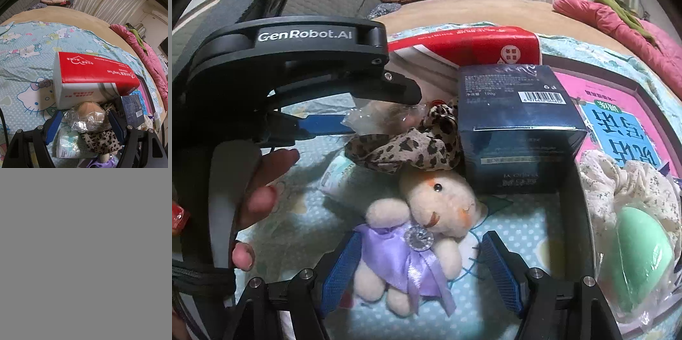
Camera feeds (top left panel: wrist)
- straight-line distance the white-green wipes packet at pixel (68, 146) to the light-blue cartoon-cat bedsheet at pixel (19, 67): 19.3 centimeters.
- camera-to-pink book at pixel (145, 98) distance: 30.5 centimeters.
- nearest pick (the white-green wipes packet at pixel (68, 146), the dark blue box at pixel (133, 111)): The white-green wipes packet.
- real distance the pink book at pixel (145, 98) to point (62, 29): 52.1 centimeters.
